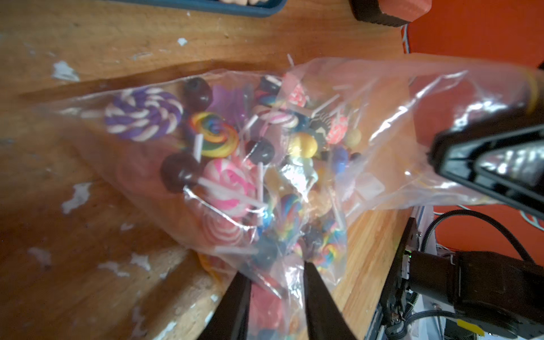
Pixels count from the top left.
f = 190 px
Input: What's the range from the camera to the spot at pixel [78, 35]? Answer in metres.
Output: I'd estimate 0.073 metres.
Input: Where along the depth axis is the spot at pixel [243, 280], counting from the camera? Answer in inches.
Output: It's about 3.2 inches away.
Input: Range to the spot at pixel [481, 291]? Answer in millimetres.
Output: It's roughly 254 millimetres from the lens.
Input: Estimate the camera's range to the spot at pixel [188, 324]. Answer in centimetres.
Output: Approximately 10.1 centimetres.
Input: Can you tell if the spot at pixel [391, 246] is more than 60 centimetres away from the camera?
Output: nope
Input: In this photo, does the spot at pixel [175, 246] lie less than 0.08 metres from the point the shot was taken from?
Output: nope
